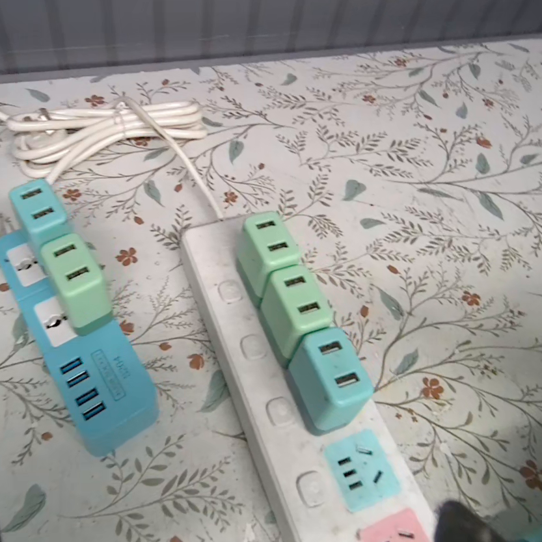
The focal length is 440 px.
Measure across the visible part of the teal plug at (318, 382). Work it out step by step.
Real size ≈ 4.2 cm
Edge pixels: (295, 393), (361, 364)
Apparent size = √((361 - 295)² + (393 - 364)²) = 72 px
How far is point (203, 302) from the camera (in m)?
0.306
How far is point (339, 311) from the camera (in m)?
0.340
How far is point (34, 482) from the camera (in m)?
0.259
